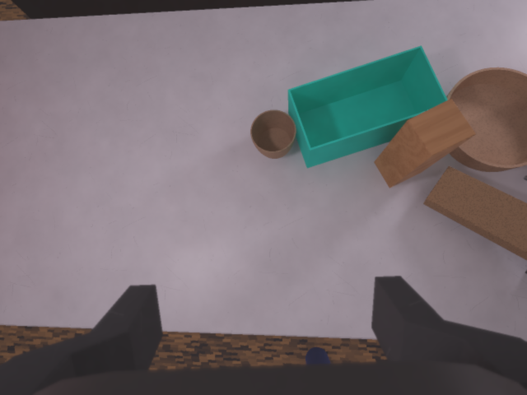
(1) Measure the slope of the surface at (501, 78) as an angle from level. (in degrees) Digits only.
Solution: 84
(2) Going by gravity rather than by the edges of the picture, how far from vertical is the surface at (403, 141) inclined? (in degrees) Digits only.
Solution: 0
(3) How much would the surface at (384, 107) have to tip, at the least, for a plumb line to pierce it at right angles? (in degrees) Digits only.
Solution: 0
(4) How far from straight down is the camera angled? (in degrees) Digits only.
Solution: 13
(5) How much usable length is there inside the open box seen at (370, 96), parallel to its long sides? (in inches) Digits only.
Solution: 6.8
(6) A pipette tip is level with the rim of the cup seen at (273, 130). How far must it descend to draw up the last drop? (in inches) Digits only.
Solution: 1.7
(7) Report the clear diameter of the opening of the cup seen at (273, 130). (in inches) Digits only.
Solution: 2.3
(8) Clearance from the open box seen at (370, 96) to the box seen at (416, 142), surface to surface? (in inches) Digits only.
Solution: 0.6
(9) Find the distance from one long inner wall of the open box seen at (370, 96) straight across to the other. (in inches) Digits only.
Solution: 3.2
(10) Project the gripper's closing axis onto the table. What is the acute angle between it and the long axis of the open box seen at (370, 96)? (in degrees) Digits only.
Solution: 15
